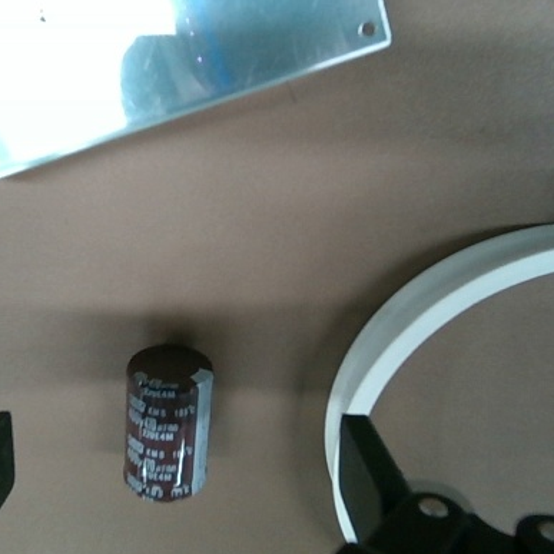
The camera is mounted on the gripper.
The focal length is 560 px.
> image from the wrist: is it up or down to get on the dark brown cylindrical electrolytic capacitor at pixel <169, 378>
up
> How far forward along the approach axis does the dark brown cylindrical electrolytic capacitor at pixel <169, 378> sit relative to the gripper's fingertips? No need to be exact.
2 cm
